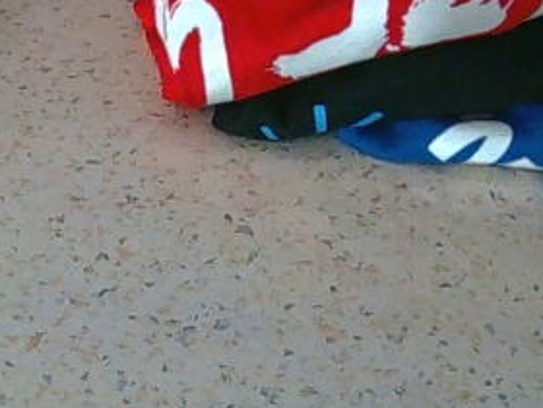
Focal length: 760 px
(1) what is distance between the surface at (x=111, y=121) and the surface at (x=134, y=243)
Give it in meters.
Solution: It comes to 0.056 m.
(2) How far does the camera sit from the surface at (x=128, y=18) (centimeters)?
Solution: That's 29.9 cm.
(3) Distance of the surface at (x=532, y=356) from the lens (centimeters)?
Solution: Around 21.0 cm.
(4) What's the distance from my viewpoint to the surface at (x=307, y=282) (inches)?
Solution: 8.6 in.
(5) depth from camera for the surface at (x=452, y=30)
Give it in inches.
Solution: 8.9 in or so.
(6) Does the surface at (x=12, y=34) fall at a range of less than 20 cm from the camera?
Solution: Nope
